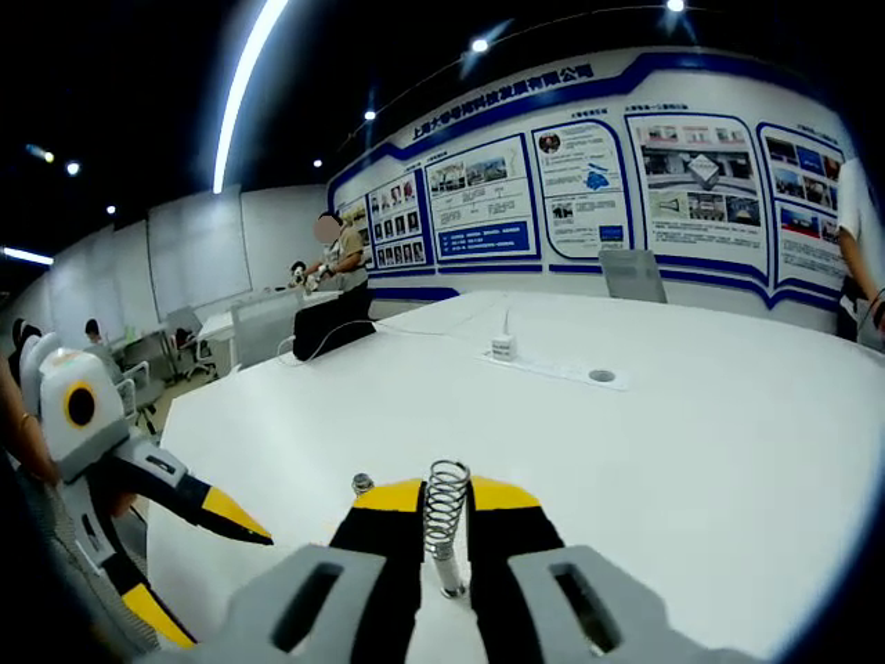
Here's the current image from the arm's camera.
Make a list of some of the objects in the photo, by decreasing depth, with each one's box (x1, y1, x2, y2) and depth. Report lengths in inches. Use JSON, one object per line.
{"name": "gray office chair", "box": [231, 289, 303, 369], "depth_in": 55.0}
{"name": "gray office chair", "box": [599, 249, 667, 303], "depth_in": 45.5}
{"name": "white plug adapter", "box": [492, 333, 516, 362], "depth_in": 18.6}
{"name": "white power strip", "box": [480, 350, 629, 391], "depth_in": 14.2}
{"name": "small metal cylinder", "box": [351, 473, 375, 497], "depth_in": 6.8}
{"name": "small metal cylinder", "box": [434, 544, 466, 599], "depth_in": 5.1}

